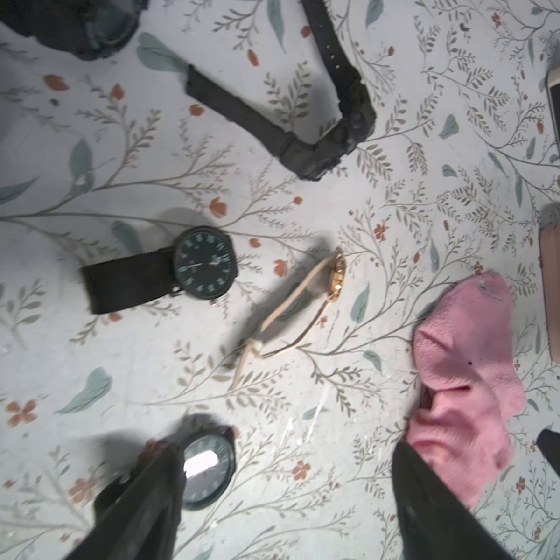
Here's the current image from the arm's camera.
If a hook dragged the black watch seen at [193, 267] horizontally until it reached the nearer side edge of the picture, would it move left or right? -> left
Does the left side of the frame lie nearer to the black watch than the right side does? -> yes
